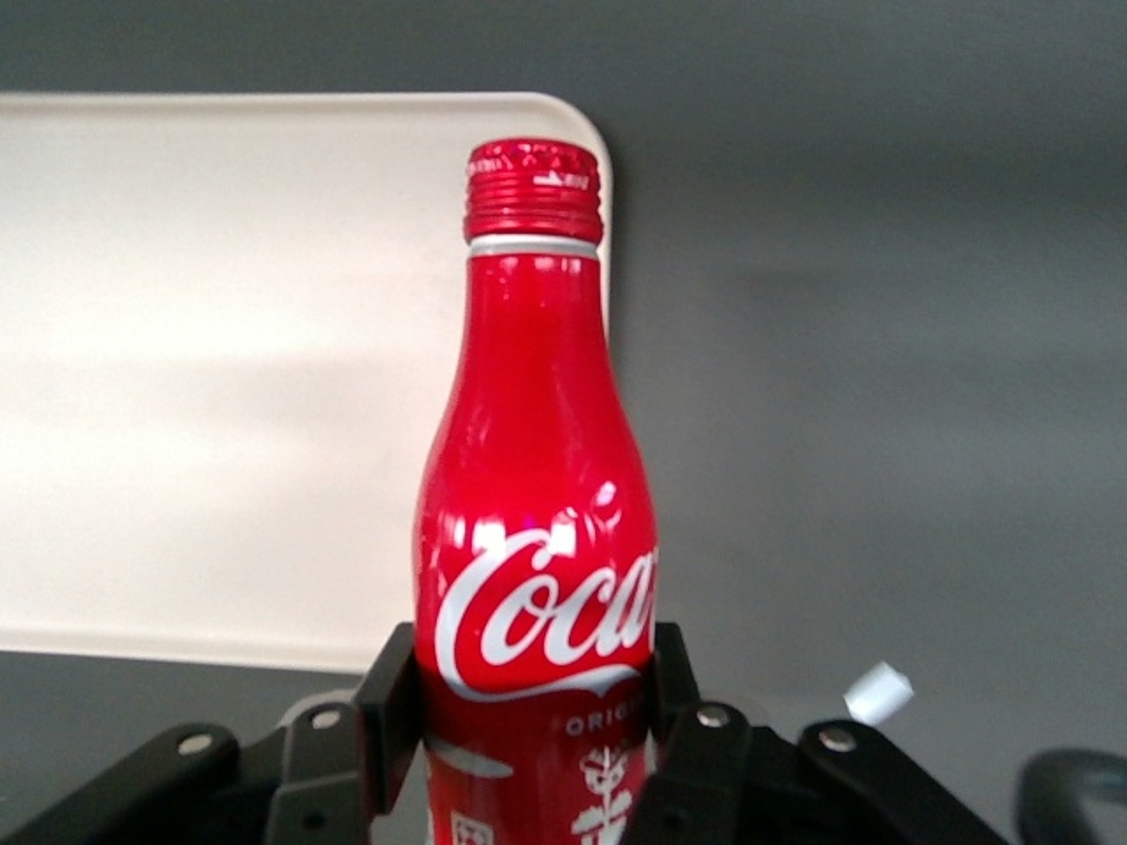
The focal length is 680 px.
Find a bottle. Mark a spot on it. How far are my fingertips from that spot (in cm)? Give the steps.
Where the fingertips would meet: pixel (529, 656), depth ≈ 15.5 cm
Bottle: pixel (534, 518), depth ≈ 11.7 cm
Ahead = object depth - fingertip depth = 11.7 - 15.5 = -3.8 cm
Right of the fingertips ≈ 0.3 cm
Down from the fingertips ≈ -3.7 cm
Total distance = √(ahead² + right² + down²) = √((-3.8)² + 0.3² + (-3.7)²) = 5.3 cm
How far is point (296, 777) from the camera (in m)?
0.09
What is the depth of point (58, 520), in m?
0.34
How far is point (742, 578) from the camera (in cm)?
31.5
